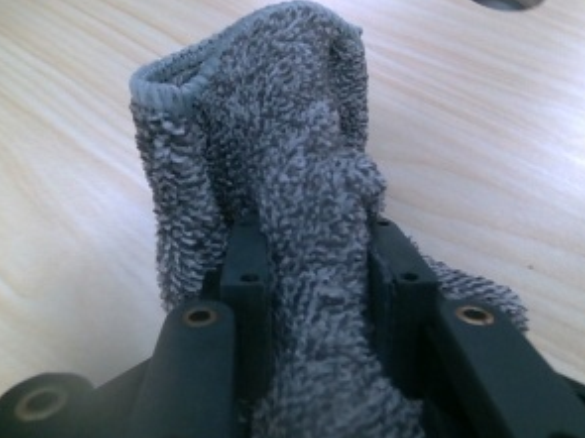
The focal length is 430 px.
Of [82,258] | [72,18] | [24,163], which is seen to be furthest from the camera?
[72,18]

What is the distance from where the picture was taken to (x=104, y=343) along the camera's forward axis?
14.3cm

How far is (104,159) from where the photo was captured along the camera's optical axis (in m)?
0.184

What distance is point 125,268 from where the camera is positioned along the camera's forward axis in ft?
0.517

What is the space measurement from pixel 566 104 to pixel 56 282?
0.232 meters

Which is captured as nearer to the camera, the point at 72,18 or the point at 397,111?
the point at 397,111

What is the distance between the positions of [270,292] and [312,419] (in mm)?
22

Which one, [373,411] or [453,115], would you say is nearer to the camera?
[373,411]

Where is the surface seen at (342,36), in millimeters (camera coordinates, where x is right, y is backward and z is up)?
(14, -122, 51)

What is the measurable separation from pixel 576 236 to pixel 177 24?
0.214 m

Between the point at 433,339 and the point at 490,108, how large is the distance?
0.164m

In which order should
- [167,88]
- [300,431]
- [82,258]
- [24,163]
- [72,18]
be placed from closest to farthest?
[300,431] < [167,88] < [82,258] < [24,163] < [72,18]

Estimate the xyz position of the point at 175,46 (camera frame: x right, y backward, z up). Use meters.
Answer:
(-0.061, -0.222, 0.090)

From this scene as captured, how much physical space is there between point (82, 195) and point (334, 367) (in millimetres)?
141

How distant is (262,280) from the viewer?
74mm

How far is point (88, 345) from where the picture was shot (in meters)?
0.143

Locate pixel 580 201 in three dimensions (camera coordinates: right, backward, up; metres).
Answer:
(0.115, -0.177, 0.007)

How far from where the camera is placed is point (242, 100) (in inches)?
3.94

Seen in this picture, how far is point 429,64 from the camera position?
217 mm

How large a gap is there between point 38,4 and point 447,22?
0.229 meters

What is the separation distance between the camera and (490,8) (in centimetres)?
24.4

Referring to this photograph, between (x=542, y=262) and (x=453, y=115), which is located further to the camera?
(x=453, y=115)

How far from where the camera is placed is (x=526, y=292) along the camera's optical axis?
0.512 ft
